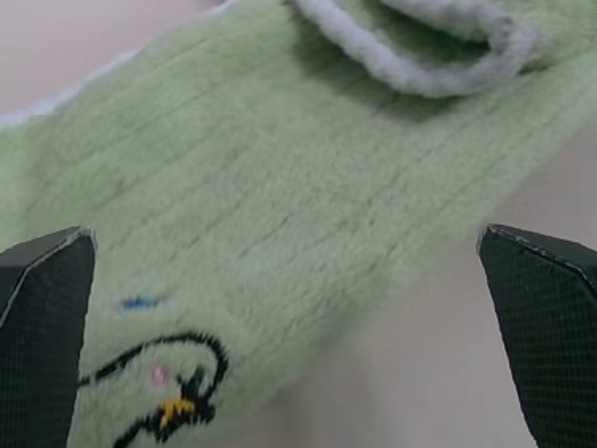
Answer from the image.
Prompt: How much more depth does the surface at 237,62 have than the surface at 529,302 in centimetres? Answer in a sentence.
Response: Behind the surface at 529,302, at a greater camera distance, sits the surface at 237,62, by 8.4 cm.

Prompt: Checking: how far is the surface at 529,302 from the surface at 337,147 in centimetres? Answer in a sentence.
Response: A string stretched from the surface at 529,302 to the surface at 337,147 would measure 8.0 cm.

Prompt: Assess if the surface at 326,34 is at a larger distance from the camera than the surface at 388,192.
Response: Yes

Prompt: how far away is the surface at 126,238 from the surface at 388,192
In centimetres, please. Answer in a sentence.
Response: The Euclidean distance from the surface at 388,192 to the surface at 126,238 measures 6.3 cm.

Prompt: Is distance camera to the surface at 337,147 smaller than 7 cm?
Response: No

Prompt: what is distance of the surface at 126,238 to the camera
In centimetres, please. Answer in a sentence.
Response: From the lens, the surface at 126,238 is about 13.9 cm away.

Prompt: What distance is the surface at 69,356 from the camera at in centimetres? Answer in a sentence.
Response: From the lens, the surface at 69,356 is about 8.7 cm away.

